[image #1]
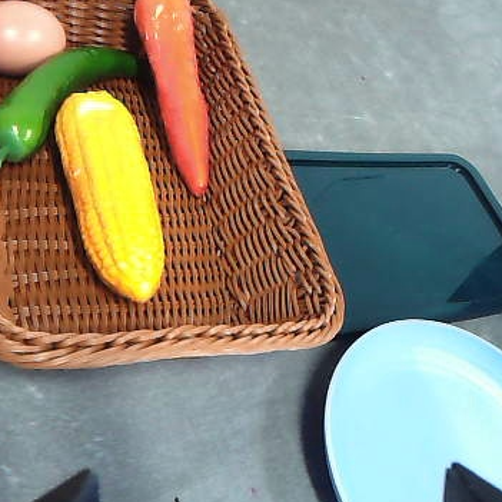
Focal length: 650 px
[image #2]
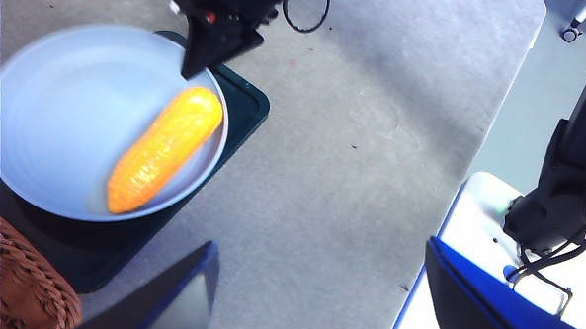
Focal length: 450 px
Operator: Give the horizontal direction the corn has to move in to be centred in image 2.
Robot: right
